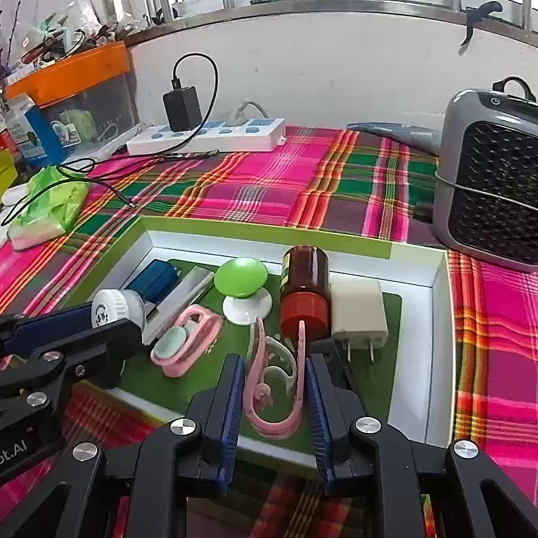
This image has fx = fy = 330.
Q1. Range to the white plug adapter near (358, 311)? No need to be exact.
A1. 7 inches.

Q2. Which object lies further away from the lens, the pink curved clip near (277, 430) or the pink-and-mint clip near (182, 346)?
A2. The pink-and-mint clip.

Q3. Test: the white plug adapter near (358, 311) width greater than 2.6 inches? Yes or no?
A3. No.

Q4. Give the 3D distance separating the pink-and-mint clip near (182, 346) and the white plug adapter near (358, 311). No need to be exact.
A4. 4 inches.

